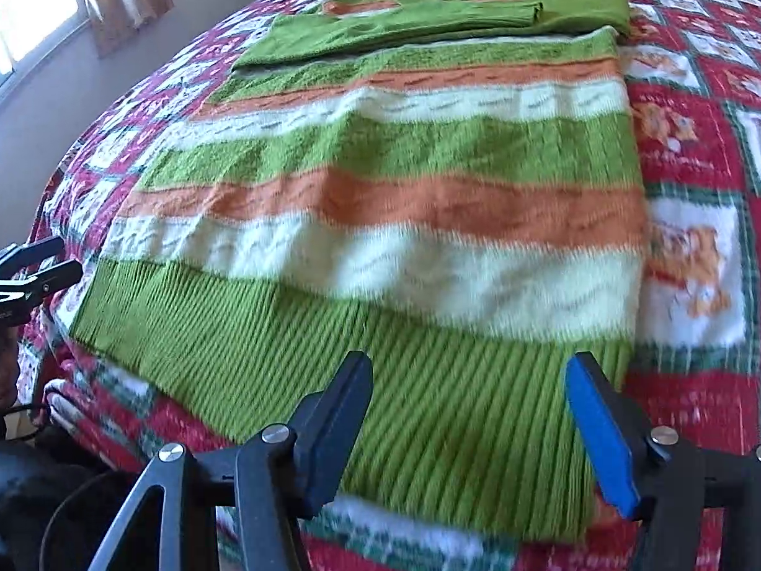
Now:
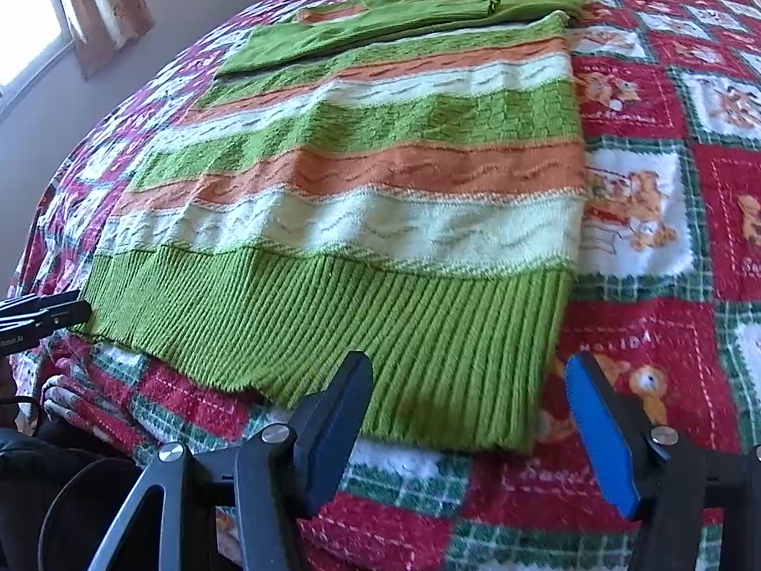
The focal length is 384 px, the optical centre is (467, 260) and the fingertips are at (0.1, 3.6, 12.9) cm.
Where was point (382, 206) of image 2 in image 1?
[423, 250]
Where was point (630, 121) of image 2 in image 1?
[689, 166]
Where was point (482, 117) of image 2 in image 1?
[533, 149]
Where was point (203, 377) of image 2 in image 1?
[220, 426]
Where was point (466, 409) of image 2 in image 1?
[519, 495]
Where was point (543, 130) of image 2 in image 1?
[602, 171]
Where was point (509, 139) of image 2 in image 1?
[565, 180]
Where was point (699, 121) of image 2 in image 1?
[756, 169]
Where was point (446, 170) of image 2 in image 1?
[495, 211]
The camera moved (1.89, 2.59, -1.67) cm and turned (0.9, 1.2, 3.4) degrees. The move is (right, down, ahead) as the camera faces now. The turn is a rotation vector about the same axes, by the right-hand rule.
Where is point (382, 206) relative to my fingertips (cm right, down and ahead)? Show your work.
Match in image 1: (423, 250)
Lens distortion: small
Without the rotation = (423, 250) rotated by (-0.9, -1.2, -3.4) degrees = (415, 259)
Disparity in y = 259 - 206 = 53 px
Pixels from centre = 259 - 260 = -1 px
Depth = (focal length · move down - pixels from centre · move ahead) / disparity = (384 · 2.59 - (-1) · (-1.67)) / 53 = (994.56 - 1.67) / 53 = 992.89 / 53 = 18.7 cm
Right of the camera ≈ -4.3 cm
Down from the camera ≈ -2.7 cm
Offset = (right, down, depth) - fingertips = (-4.3, -2.7, 18.7) - (0.1, 3.6, 12.9) = (-4.4, -6.3, 5.8) cm
Would the fingertips close on that exact spot? no
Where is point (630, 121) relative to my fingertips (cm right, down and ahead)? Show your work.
Match in image 1: (689, 166)
Lens distortion: too large to triangulate
Depth ≈ 20.3 cm
Right of the camera ≈ 9.7 cm
Down from the camera ≈ -8.2 cm
Offset = (right, down, depth) - fingertips = (9.7, -8.2, 20.3) - (0.1, 3.6, 12.9) = (9.6, -11.8, 7.4) cm
Would the fingertips close on that exact spot? no
